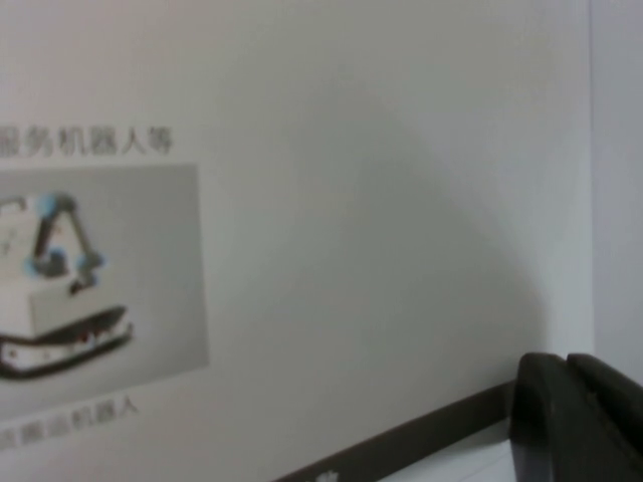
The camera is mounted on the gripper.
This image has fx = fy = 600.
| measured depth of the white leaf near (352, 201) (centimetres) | 11.2 |
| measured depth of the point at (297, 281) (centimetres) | 10.5 |
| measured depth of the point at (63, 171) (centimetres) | 8.4 |
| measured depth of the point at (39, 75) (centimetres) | 8.3 |
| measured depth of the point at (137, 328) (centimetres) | 9.0 |
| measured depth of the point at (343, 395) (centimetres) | 11.0 |
